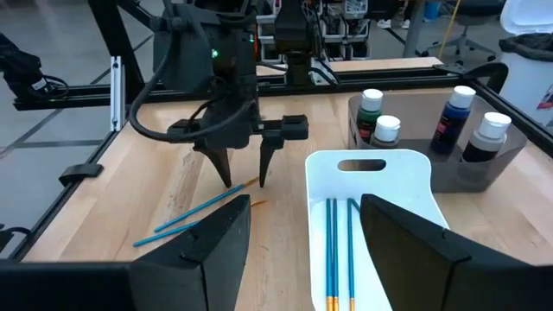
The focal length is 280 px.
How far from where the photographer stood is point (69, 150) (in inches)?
74.92

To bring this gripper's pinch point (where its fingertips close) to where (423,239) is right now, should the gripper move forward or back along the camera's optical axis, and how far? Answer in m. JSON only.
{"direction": "back", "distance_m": 0.041}

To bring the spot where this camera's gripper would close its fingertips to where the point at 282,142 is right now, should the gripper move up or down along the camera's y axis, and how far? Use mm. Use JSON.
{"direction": "up", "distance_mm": 36}

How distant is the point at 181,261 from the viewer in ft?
0.189

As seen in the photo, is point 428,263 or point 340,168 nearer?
point 428,263

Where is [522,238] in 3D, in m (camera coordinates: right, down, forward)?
(0.283, 0.094, 0.319)

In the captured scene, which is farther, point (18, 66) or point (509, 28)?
point (509, 28)

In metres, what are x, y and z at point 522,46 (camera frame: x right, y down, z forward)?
(1.375, -0.621, 1.552)

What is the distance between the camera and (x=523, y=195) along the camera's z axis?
0.367m

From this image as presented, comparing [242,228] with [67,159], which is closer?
[242,228]

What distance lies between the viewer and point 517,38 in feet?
5.417

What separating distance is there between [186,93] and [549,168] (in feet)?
2.145

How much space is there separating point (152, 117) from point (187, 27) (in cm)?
37.6

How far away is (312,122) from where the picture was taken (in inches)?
20.89

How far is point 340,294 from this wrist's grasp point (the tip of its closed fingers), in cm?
21.2

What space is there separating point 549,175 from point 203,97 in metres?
0.618

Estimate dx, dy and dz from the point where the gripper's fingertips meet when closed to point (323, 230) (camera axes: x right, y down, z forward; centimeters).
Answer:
(4.5, 7.0, 22.6)

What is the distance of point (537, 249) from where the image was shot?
0.307 meters

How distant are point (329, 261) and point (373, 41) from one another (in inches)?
132.01

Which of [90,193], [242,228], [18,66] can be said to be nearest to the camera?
[242,228]

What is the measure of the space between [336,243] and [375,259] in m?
0.236

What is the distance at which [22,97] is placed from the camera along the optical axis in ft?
1.983

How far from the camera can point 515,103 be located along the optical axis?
5.371ft

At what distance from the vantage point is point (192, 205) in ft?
1.251

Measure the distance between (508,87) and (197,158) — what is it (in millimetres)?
1950

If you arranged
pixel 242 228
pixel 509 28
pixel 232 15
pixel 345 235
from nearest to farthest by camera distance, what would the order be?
1. pixel 242 228
2. pixel 232 15
3. pixel 345 235
4. pixel 509 28

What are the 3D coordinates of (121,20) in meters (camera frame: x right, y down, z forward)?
(-0.296, -0.258, 0.523)
